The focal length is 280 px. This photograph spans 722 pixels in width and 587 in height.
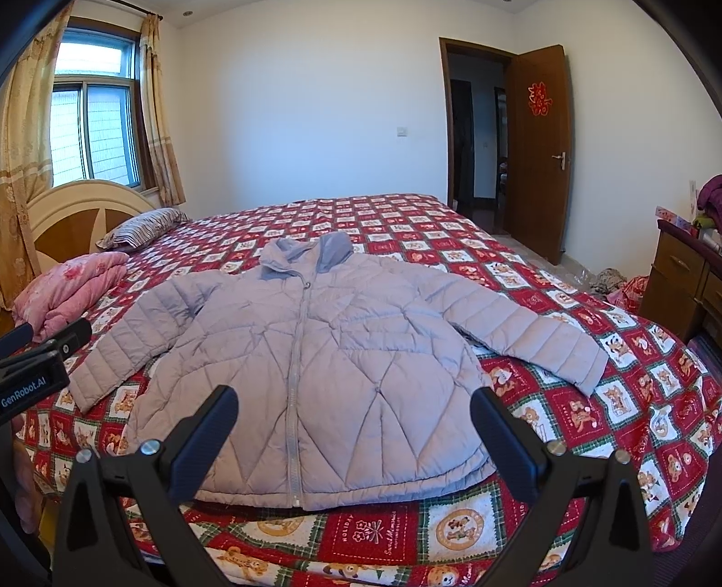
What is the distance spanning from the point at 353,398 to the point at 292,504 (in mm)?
143

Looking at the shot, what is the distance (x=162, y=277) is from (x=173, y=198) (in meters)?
1.53

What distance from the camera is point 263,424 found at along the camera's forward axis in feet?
0.94

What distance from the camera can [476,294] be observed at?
1.681 ft

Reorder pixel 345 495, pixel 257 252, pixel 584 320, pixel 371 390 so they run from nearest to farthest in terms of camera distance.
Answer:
1. pixel 345 495
2. pixel 371 390
3. pixel 584 320
4. pixel 257 252

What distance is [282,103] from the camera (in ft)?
6.33

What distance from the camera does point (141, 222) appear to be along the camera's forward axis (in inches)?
46.99

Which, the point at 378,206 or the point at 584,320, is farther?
the point at 378,206

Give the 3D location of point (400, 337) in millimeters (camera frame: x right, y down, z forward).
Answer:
(55, 61, 385)

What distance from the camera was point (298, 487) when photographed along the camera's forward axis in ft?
0.77

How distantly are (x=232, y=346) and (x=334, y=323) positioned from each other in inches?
6.43

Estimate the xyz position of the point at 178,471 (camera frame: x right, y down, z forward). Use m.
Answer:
(-0.054, 0.052, 0.057)

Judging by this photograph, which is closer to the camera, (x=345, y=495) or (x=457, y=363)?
(x=345, y=495)

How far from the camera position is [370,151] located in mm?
2259

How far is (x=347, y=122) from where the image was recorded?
210.9 centimetres

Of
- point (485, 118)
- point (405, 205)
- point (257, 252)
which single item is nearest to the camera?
point (257, 252)

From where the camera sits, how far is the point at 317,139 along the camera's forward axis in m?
2.15

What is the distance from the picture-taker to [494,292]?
20.50 inches

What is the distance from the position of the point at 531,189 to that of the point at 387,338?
2635 mm

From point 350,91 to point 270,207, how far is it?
54.12 inches

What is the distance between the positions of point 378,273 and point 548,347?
0.36 metres

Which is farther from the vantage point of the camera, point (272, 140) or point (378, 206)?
point (272, 140)

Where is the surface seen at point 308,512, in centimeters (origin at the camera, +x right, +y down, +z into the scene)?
(-5.3, 22.7, 22.1)
